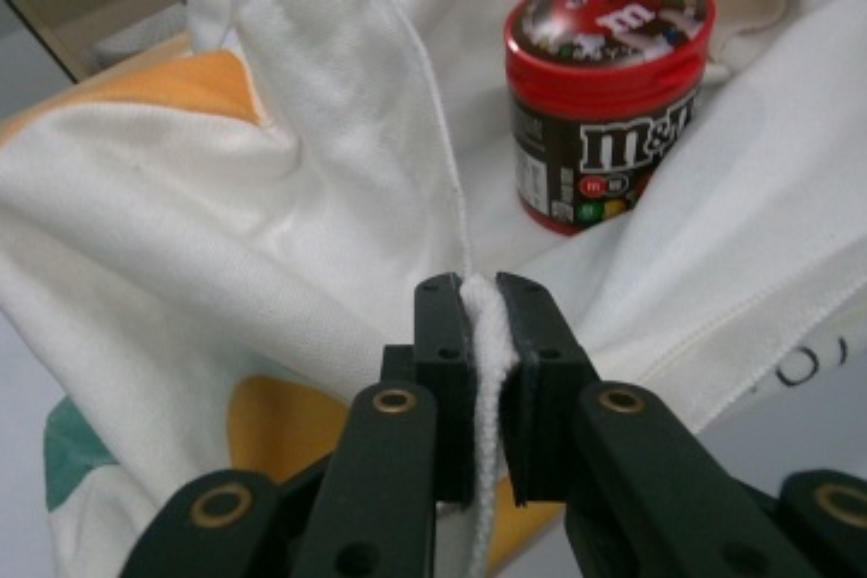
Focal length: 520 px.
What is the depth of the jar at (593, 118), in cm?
16.7
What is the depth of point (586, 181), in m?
0.181
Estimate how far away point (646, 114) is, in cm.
15.8
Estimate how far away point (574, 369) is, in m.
0.077
